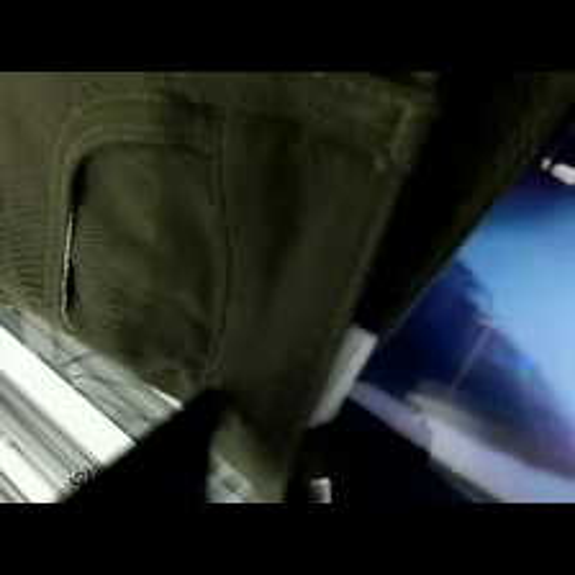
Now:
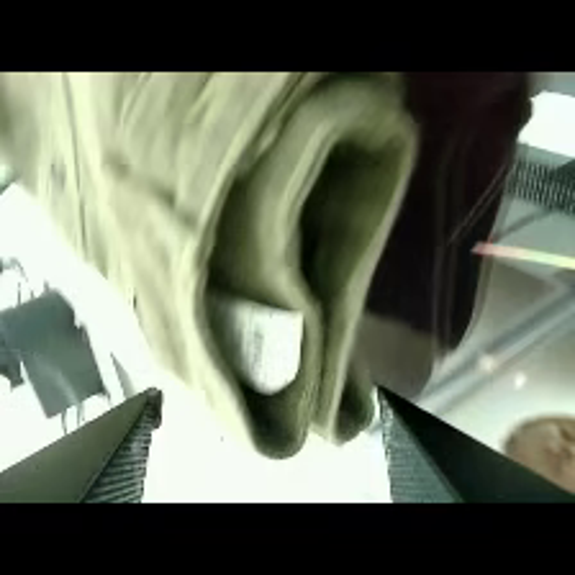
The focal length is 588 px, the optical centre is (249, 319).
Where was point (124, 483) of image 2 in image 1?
on the gripper
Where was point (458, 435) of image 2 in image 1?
on the gripper
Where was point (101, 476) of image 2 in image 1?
on the gripper
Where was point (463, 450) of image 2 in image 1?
on the gripper
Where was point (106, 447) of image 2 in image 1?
on the gripper
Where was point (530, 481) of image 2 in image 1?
on the gripper
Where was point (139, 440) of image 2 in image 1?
on the gripper
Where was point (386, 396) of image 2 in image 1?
on the gripper
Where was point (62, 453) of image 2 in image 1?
on the gripper
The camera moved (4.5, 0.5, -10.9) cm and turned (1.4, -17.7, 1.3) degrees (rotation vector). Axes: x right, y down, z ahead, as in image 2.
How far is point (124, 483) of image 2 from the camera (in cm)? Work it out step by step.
Match in image 1: it moves with the camera, so can't triangulate
Depth by eye ≈ 13.8 cm
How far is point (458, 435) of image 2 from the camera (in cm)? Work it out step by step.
Match in image 1: it moves with the camera, so can't triangulate
Depth by eye ≈ 13.1 cm
